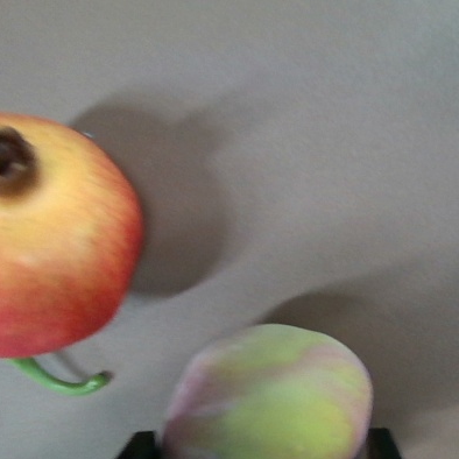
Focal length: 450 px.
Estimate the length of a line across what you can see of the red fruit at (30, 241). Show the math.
Physical span ~ 7.0 cm
Edges: (30, 117), (30, 354)
Apparent span = 354 - 117 = 237 px
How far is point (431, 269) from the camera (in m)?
0.165
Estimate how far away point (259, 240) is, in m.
0.172
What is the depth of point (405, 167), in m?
0.157
